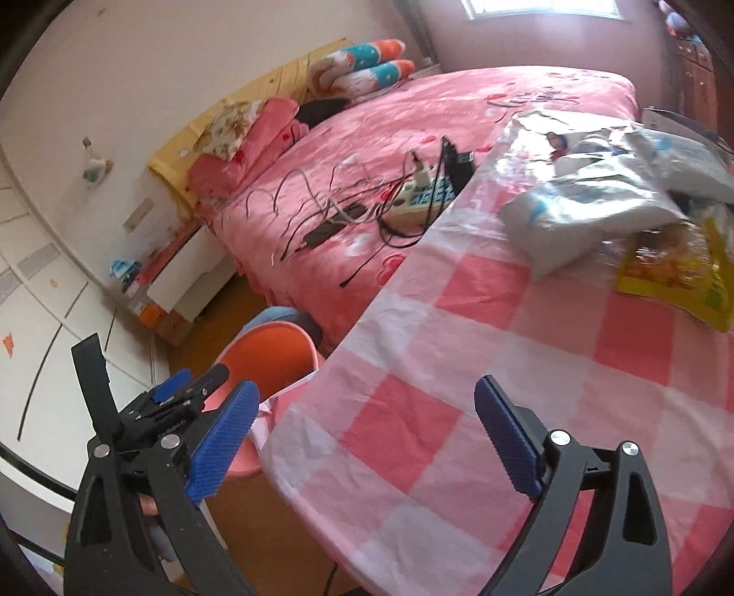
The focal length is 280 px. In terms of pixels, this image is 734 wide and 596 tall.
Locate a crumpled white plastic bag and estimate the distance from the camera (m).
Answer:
[592,215], 0.134 m

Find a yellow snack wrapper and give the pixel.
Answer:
(679, 279)

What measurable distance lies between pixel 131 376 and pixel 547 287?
167.9 centimetres

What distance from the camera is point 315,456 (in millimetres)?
159

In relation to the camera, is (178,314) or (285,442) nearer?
(285,442)

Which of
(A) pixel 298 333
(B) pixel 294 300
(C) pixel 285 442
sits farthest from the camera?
(B) pixel 294 300

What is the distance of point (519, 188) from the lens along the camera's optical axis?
0.759 ft

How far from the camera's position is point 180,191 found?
1417 mm

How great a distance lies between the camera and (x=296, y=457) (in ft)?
0.535

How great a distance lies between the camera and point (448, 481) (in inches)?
4.70

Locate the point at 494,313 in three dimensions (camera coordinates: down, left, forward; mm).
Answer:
(6, -80, 169)

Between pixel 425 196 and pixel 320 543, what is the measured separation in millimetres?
450

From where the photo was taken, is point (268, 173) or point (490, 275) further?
point (268, 173)

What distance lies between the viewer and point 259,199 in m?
0.954

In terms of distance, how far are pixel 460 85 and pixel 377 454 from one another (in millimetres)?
1447

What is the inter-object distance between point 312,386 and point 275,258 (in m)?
0.478

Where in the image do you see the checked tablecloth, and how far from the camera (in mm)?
(458, 366), 158 mm

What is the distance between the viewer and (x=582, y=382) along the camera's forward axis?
116 mm

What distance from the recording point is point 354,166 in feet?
2.430

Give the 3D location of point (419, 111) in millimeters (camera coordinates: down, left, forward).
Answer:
(-705, -184, 853)
